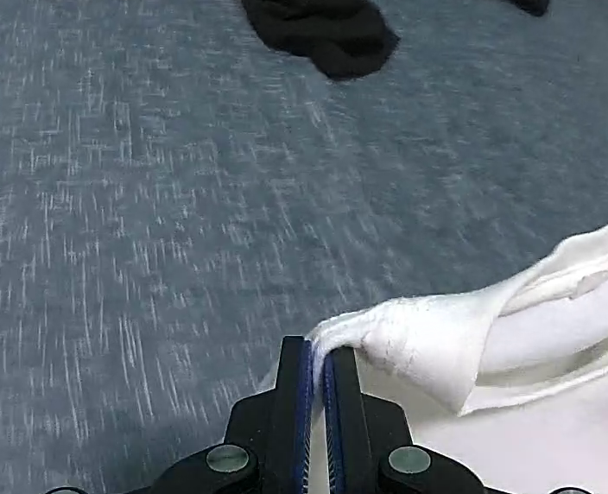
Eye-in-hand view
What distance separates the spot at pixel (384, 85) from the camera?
41 centimetres.
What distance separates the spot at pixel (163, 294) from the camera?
27 centimetres.
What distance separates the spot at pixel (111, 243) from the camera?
27 centimetres.
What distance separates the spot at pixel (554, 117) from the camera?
47 centimetres.
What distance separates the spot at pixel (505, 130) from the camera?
43 centimetres.
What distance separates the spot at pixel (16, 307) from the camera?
24 centimetres.
